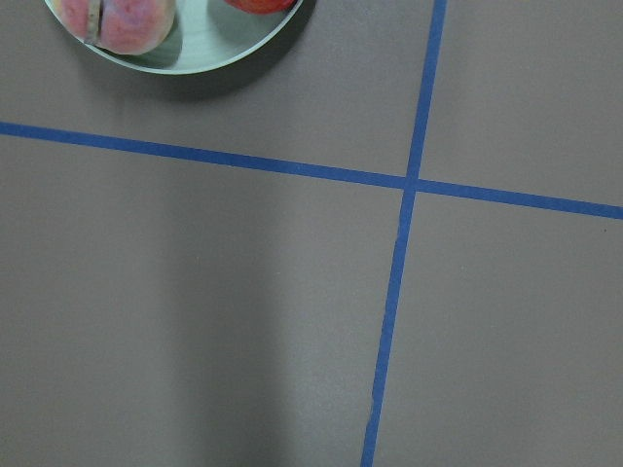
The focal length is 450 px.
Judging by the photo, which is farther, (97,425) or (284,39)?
(97,425)

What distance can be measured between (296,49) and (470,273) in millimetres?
233

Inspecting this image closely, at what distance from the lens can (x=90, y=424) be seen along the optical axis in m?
0.393

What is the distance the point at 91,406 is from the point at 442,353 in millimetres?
308

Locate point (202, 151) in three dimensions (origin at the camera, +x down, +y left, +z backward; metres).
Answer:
(-0.066, 0.089, -0.370)

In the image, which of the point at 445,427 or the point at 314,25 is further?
the point at 445,427

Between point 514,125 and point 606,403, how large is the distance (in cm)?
25.0

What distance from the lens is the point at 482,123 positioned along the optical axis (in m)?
0.363

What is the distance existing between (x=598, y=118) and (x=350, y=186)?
0.206 m

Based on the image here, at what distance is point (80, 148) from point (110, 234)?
0.076 m

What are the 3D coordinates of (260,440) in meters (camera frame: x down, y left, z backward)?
(0.182, 0.045, -0.391)

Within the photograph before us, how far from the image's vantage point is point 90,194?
375 millimetres

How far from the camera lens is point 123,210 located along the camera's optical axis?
1.232 feet

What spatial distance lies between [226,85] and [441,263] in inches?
9.03

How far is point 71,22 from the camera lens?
11.81 inches

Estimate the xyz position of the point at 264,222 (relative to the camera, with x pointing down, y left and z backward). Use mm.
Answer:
(-8, 39, -374)

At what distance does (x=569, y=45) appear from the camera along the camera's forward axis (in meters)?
0.356

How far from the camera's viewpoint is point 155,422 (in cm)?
39.2

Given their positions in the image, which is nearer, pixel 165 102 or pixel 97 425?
pixel 165 102

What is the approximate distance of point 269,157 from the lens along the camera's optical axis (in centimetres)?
36.9

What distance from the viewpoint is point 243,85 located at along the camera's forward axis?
1.194ft
